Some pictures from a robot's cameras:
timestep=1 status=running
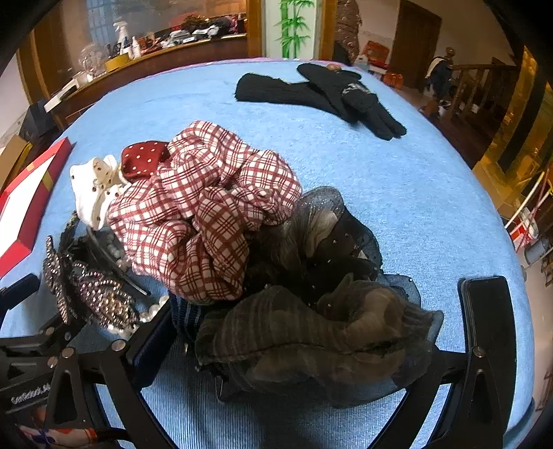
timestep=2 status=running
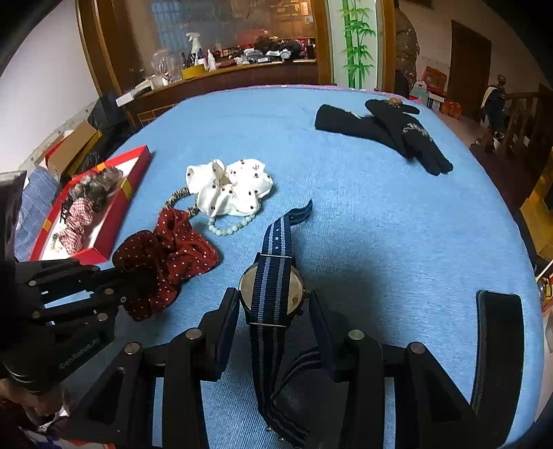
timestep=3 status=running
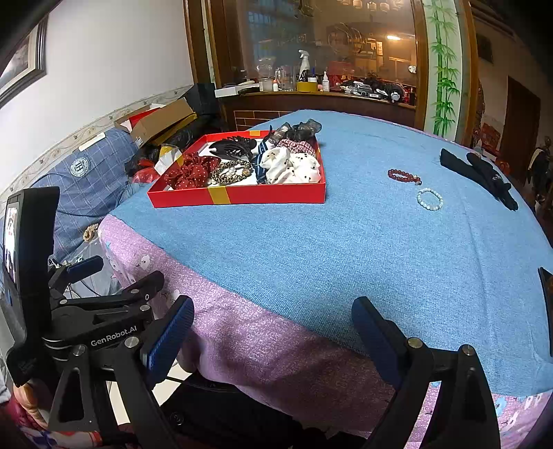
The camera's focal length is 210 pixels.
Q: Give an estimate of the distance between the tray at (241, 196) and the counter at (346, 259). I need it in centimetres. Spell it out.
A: Fifteen centimetres.
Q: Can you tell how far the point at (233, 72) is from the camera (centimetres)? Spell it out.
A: One hundred fifteen centimetres.
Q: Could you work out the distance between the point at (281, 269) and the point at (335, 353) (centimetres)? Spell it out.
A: Nine centimetres.
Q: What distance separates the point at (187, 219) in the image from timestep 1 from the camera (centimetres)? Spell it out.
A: Eight centimetres.
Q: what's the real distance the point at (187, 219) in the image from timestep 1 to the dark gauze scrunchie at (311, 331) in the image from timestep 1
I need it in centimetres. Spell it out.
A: Six centimetres.
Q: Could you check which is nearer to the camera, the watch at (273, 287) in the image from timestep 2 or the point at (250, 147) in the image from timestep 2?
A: The watch at (273, 287) in the image from timestep 2.
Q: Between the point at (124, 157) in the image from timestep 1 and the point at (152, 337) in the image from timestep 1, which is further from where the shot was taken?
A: The point at (124, 157) in the image from timestep 1.
